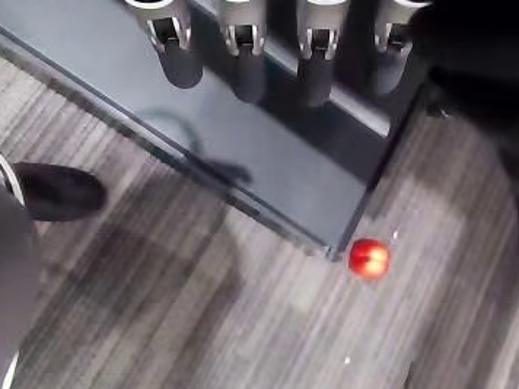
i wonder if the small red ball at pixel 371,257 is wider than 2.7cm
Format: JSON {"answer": true}
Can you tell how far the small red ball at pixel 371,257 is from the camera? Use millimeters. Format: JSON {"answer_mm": 639}
